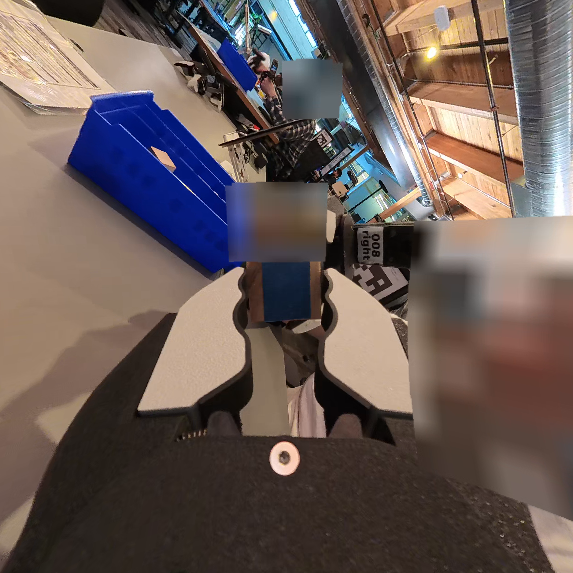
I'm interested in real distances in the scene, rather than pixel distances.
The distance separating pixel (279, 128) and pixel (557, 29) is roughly 2.45 metres.
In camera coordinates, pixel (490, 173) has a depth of 4.13 metres.
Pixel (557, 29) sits 1.65 metres from the camera.
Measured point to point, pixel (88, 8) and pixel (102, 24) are 2.58 metres apart.
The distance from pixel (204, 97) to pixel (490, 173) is 4.88 metres.
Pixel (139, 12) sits 3.70 metres from the camera.
